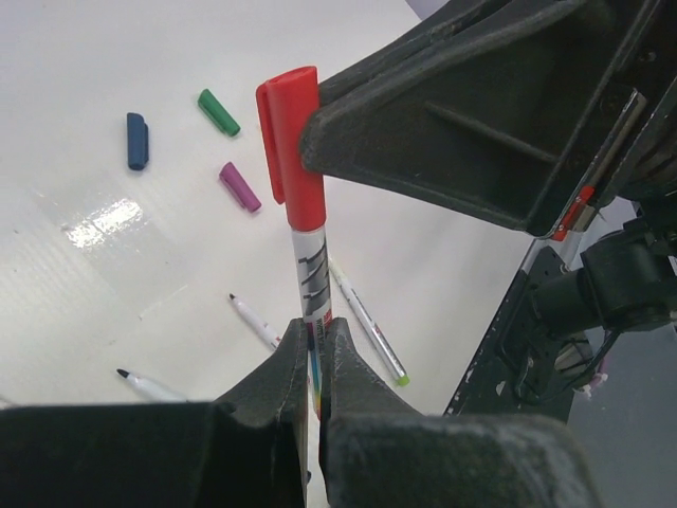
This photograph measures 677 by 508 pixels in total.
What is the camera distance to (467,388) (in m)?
0.369

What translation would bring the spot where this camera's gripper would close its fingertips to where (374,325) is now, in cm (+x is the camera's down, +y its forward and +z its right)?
(3.0, 18.7, 3.3)

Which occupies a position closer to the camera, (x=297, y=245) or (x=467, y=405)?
(x=297, y=245)

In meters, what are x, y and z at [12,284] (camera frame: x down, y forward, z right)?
(0.015, 0.223, -0.182)

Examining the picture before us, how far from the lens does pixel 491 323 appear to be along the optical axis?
428 mm

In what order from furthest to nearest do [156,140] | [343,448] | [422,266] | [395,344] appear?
[422,266] → [395,344] → [156,140] → [343,448]

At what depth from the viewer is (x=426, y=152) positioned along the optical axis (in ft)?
0.374

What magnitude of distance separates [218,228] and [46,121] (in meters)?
0.128

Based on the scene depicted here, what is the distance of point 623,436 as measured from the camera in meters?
0.471

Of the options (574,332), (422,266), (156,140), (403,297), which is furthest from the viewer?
(574,332)

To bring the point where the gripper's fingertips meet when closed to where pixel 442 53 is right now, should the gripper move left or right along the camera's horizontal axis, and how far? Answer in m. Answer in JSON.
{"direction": "right", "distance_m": 0.033}

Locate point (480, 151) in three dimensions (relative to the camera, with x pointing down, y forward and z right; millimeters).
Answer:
(-32, 123, 41)

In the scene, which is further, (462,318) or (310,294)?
(462,318)

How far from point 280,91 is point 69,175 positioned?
0.763 feet

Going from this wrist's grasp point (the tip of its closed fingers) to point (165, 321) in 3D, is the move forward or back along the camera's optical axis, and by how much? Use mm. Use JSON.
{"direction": "forward", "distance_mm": 110}

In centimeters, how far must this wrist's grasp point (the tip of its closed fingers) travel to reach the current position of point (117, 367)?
15.4

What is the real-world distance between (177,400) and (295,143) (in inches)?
7.86

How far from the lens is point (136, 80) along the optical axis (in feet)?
1.027

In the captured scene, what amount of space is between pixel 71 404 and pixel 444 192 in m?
0.222

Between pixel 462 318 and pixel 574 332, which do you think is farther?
pixel 574 332

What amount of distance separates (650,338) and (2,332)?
731 mm

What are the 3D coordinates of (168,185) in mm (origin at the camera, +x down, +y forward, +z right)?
(-52, 295, -126)

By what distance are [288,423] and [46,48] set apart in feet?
1.131

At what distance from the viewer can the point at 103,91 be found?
295 millimetres

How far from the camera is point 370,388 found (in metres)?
0.085

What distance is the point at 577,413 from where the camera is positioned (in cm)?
43.7

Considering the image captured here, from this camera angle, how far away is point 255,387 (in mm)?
85
